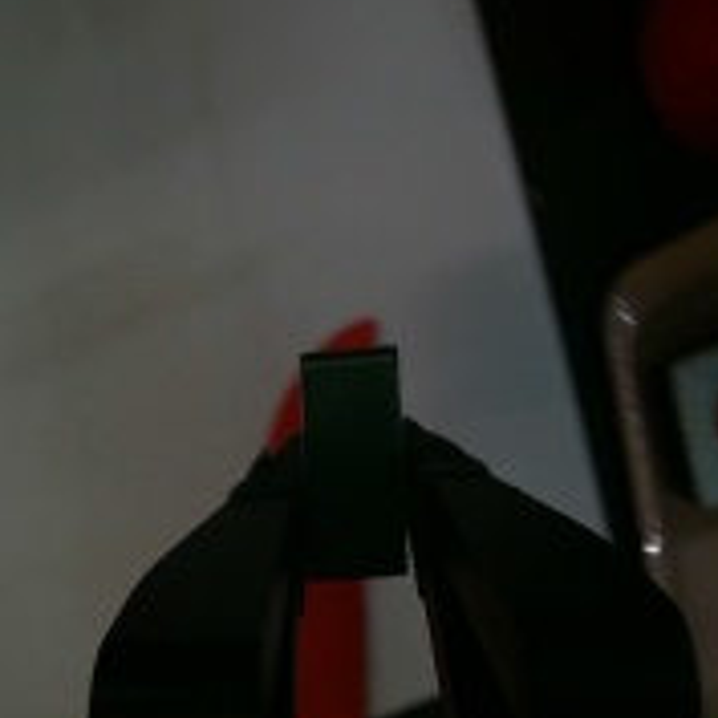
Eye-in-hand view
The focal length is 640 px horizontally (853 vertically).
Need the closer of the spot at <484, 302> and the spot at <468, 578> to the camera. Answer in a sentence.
When the spot at <484, 302> and the spot at <468, 578> are compared by distance to the camera, the closer is the spot at <468, 578>.
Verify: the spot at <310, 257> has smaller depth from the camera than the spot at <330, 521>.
no
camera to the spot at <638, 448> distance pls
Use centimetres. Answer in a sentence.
From where the picture was taken, the spot at <638, 448> is about 21.2 centimetres away.
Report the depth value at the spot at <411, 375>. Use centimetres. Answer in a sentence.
The camera's distance to the spot at <411, 375> comes out to 22.1 centimetres.
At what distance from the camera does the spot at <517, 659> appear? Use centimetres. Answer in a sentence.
From the lens, the spot at <517, 659> is about 7.9 centimetres away.
